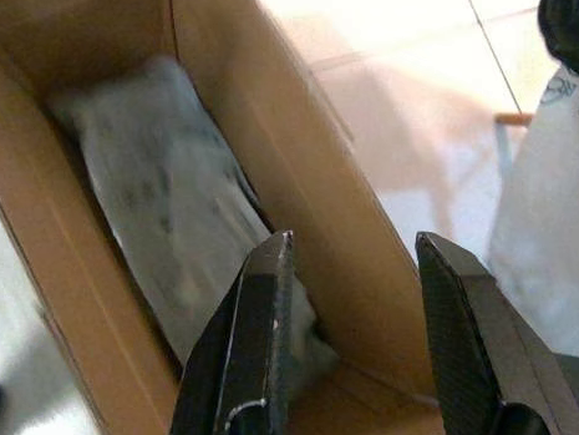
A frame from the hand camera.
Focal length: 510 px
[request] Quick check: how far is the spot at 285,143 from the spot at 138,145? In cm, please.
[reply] Approximately 25.6 centimeters.
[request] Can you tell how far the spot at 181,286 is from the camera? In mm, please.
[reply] Approximately 597 millimeters.
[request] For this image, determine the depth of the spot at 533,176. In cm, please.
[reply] Approximately 59.3 centimeters.
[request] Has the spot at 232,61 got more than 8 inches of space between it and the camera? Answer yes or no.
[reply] Yes.
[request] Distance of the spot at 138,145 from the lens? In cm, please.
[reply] Approximately 61.8 centimeters.
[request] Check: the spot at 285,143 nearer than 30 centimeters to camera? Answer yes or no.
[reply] No.
